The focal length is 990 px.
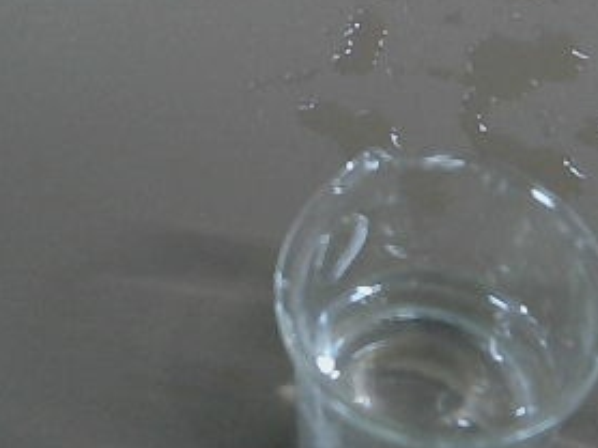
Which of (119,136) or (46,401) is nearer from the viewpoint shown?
(46,401)

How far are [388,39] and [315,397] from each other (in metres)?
0.111

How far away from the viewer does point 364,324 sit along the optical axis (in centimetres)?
21.4

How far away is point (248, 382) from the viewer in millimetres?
208

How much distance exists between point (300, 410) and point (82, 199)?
7.5 cm

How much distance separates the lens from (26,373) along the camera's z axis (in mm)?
211

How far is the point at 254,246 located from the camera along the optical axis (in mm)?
225

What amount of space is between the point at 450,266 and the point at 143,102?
0.088 m

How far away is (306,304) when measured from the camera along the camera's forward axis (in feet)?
0.705

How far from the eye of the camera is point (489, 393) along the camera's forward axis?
0.204 m

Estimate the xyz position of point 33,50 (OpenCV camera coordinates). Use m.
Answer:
(-0.070, -0.046, 0.260)

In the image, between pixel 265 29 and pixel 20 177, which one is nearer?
pixel 20 177

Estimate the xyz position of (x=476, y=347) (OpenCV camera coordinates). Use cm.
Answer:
(3.7, 2.5, 21.0)

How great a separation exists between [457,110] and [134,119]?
0.080 metres

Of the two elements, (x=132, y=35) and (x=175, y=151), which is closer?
(x=175, y=151)

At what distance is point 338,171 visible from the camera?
0.235m

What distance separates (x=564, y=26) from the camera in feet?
0.848

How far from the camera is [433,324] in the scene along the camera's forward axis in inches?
8.38

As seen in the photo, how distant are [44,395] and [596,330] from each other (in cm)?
11.4

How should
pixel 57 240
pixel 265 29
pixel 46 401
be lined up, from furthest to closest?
pixel 265 29 > pixel 57 240 > pixel 46 401

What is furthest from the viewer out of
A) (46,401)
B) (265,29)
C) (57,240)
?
(265,29)

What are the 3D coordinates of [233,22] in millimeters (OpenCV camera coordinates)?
(-18, -54, 263)
